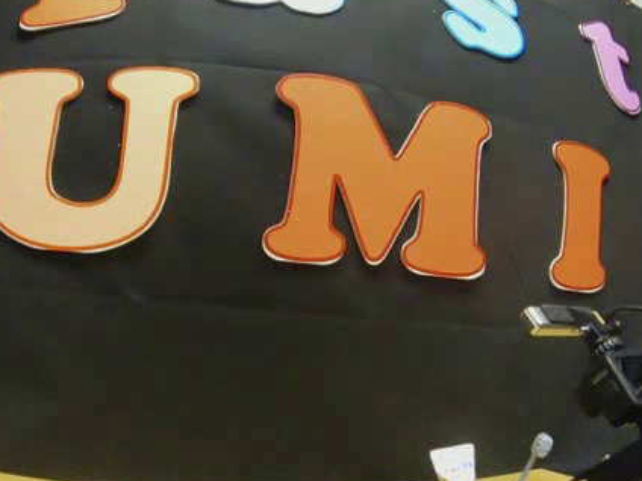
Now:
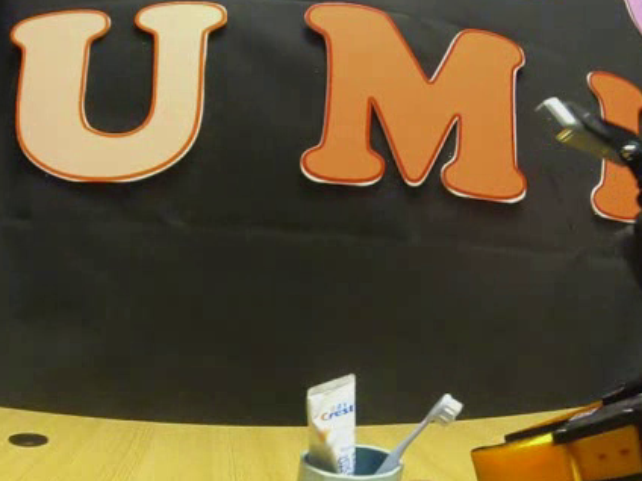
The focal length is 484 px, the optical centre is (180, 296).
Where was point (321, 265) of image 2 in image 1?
[277, 340]
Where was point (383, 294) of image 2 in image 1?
[337, 369]
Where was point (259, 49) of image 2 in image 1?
[229, 120]
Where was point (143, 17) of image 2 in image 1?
[116, 81]
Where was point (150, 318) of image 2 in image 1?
[105, 388]
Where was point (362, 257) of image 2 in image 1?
[318, 333]
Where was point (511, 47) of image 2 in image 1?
[478, 120]
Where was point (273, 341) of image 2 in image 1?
[226, 414]
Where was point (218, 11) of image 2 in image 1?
[191, 78]
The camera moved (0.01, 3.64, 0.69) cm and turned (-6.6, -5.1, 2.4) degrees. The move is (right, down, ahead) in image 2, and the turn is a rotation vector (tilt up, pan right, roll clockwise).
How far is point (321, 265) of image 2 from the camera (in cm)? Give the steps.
Match in image 1: (277, 340)
Lens distortion: too large to triangulate
Depth by eye: about 64.7 cm
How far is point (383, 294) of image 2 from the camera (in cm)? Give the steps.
Match in image 1: (337, 369)
Lens distortion: too large to triangulate
Depth by eye: about 65.0 cm
